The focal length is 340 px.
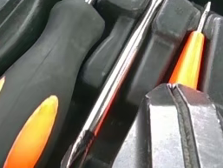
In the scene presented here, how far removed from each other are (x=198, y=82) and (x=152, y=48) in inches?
0.79

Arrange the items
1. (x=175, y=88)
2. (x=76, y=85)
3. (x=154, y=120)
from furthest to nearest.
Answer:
(x=76, y=85) → (x=175, y=88) → (x=154, y=120)

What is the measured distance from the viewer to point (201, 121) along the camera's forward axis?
71 mm

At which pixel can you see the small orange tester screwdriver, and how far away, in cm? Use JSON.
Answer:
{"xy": [186, 59], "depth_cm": 11.8}

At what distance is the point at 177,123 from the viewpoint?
0.071m

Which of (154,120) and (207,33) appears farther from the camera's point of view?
(207,33)

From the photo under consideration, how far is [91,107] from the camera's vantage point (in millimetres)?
105

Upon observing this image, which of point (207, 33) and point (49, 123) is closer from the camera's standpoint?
point (49, 123)

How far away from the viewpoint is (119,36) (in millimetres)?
123

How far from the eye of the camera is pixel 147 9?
13.0cm

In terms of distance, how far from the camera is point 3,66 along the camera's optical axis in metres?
0.107

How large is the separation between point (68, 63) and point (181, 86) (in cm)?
3.7

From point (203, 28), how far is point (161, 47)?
0.020 m

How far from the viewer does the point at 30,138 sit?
0.092 metres

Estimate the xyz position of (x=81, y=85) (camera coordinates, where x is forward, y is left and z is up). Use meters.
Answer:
(0.114, 0.010, -0.001)

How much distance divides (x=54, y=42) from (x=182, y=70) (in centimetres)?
4.3

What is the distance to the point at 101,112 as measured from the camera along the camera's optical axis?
0.339ft

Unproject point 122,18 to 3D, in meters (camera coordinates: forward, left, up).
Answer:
(0.127, -0.004, 0.024)
